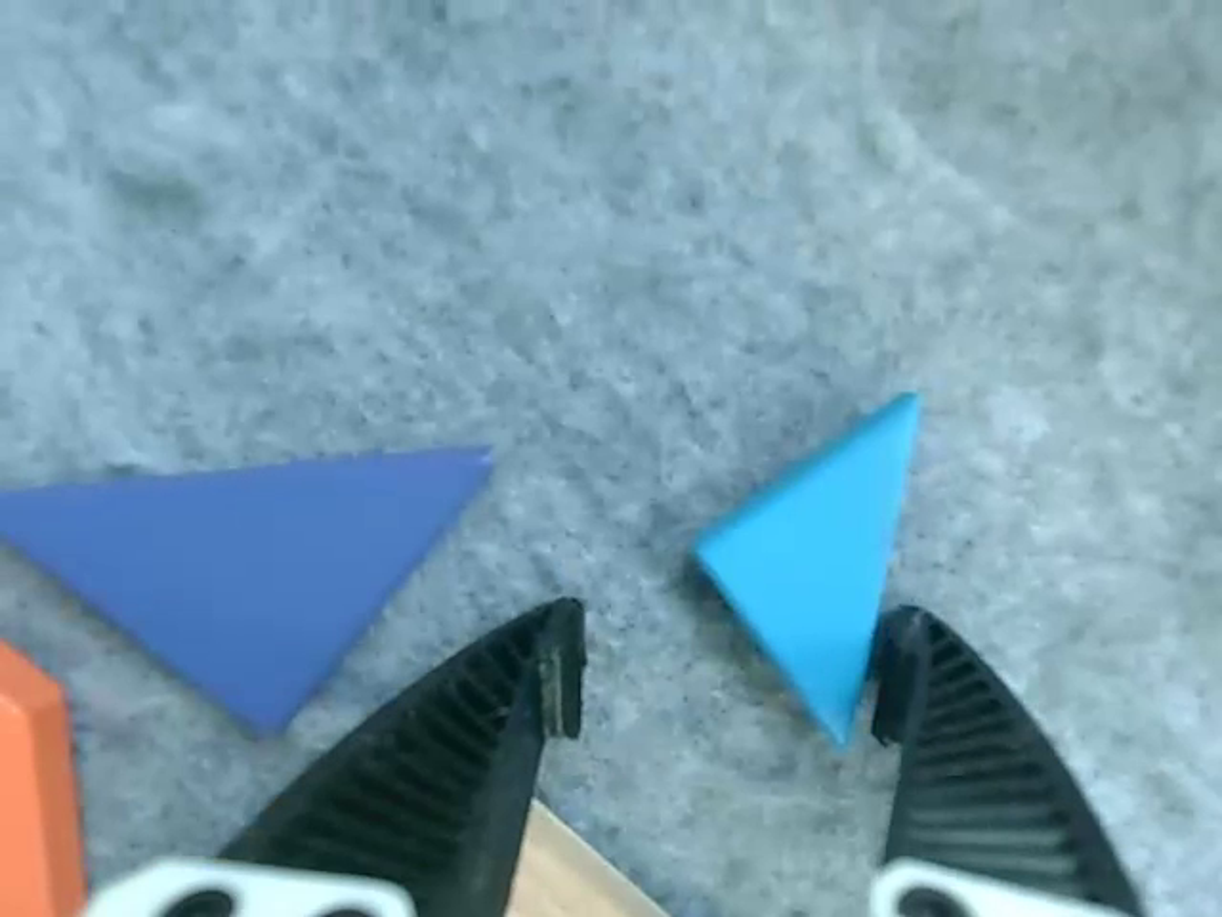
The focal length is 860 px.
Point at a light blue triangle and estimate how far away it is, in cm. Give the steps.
Position in the image: (799, 558)
Edge pixels: (708, 533), (885, 571)
Size in pixels = sqrt((885 - 708)**2 + (571 - 533)**2) = 181 px
Real size ~ 2.2 cm
Distance from the camera = focal length * real size / size in pixels = 860 * 2.2 / 181 = 10.5 cm
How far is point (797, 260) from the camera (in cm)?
11.1
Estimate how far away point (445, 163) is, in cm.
10.8
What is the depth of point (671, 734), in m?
0.118
